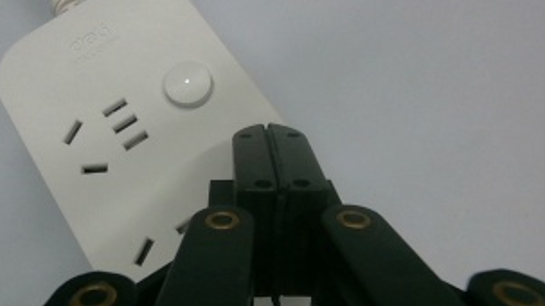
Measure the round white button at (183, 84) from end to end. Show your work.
True size ≈ 1.4 cm
Opposite edges: (164, 84), (211, 84)
Size in the image = 211 - 164 = 47 px
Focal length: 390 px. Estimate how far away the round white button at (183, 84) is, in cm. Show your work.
Distance from the camera = focal length * true size / size in the image = 390 * 1.4 / 47 = 11.6 cm
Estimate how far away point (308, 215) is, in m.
0.08
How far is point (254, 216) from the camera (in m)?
0.08
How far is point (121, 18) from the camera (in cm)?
12.9
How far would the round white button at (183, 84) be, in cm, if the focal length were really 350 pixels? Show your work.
Distance from the camera = focal length * true size / size in the image = 350 * 1.4 / 47 = 10.4 cm
